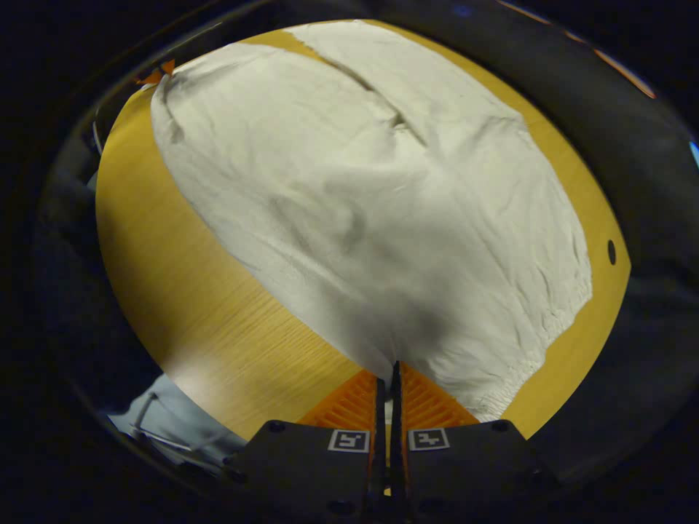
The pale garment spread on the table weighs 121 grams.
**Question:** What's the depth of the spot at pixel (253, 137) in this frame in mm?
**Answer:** Somewhere near 165 millimeters.

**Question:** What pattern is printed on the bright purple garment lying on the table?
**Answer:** The garment is plain off-white, not purple.

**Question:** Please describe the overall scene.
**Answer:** A pale, wrinkled garment with a gathered edge is spread across a yellowish wooden table, seen through a wide-angle lens. A gripper with orange, ribbed fingers and black-and-white square markers reaches in from the bottom of the view. The surroundings beyond the table are mostly dark.

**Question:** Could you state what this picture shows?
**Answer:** The picture shows a gripper with orange fingers positioned at the edge of an off-white garment laid out on a wooden table.

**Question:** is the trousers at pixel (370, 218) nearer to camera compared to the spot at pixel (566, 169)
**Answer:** yes

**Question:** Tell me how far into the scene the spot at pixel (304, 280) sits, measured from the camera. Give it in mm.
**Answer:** That's 154 millimeters.

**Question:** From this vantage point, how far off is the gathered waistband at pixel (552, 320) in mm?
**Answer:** 172 millimeters, roughly.

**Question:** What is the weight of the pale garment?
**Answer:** 121 grams.

